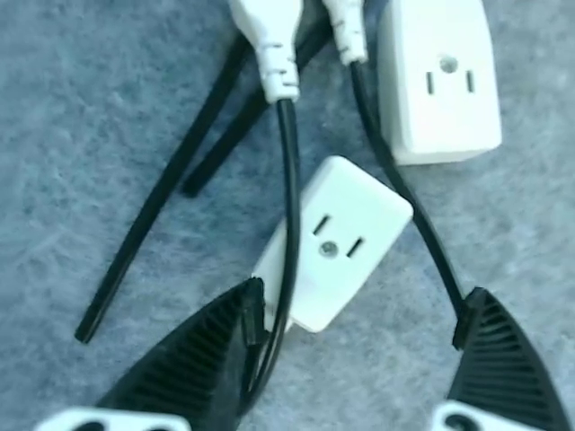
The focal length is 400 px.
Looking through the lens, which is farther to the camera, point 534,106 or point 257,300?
point 534,106

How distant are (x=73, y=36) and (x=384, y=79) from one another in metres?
0.11

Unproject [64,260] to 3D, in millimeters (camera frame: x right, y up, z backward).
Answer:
(-85, -16, -147)

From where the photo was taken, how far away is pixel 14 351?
0.479 feet

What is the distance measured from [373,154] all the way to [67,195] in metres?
0.11

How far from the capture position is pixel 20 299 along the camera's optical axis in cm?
14.5

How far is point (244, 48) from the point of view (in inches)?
5.87

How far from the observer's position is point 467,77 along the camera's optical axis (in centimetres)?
13.7

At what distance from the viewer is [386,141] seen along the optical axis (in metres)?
0.15

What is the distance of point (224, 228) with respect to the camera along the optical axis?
153mm

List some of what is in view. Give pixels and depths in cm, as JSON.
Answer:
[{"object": "tilted white outlet block", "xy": [336, 237], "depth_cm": 13.2}]

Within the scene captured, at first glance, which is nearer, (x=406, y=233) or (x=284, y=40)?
(x=284, y=40)

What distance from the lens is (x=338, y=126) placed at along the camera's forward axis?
15.5cm

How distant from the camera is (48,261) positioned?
0.15 m

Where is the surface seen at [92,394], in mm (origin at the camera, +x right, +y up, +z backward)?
(-77, -66, -151)

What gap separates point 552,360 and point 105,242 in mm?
184

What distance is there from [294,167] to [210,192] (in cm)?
4.1
